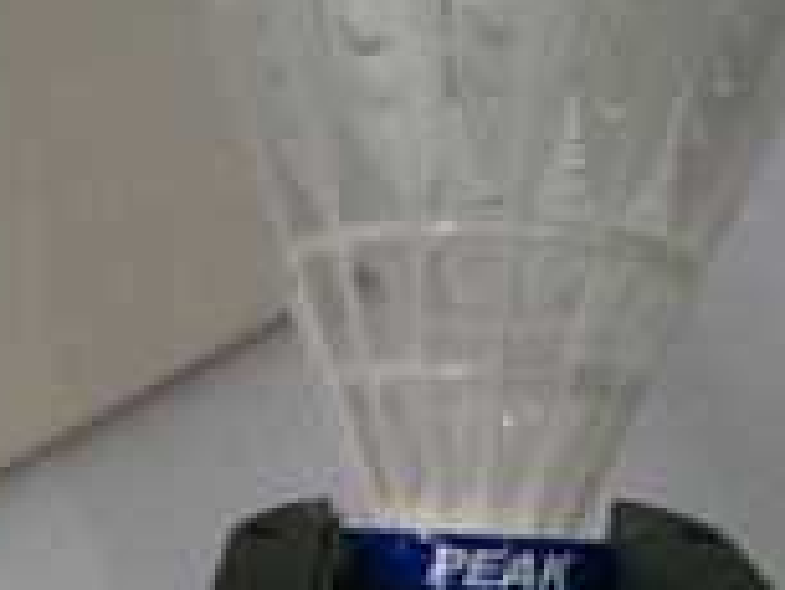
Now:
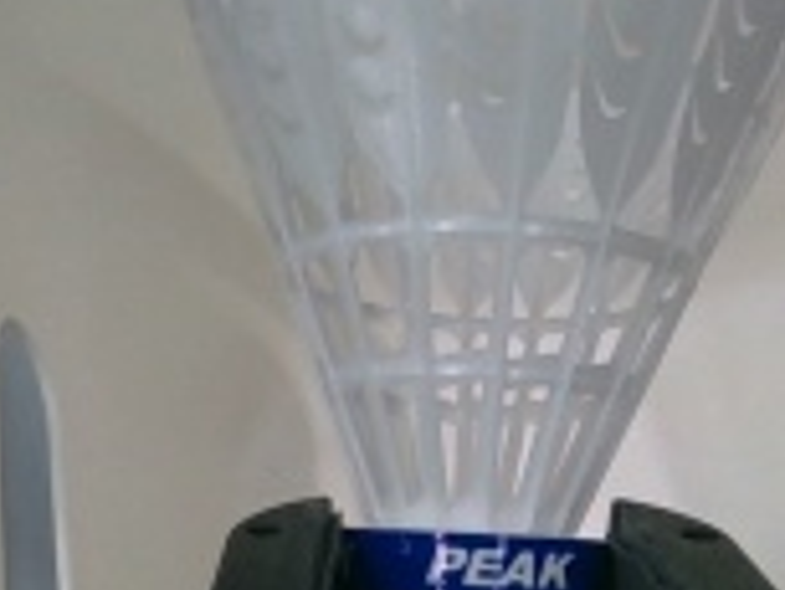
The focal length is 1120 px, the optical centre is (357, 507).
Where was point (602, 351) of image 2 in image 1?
moved
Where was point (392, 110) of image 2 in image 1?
moved
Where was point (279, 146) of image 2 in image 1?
moved
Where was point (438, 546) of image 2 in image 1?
moved
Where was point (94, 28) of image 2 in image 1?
out of view
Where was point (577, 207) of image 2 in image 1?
moved
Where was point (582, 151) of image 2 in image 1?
moved
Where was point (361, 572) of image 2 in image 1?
on the gripper
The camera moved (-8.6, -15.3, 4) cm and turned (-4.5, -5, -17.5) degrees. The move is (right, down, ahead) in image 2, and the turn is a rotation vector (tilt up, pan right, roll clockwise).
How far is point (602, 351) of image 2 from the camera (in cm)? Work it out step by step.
In image 1: it moved, so can't triangulate
Estimated depth ≈ 7.9 cm
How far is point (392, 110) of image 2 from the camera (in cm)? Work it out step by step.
In image 1: it moved, so can't triangulate
Estimated depth ≈ 7.2 cm
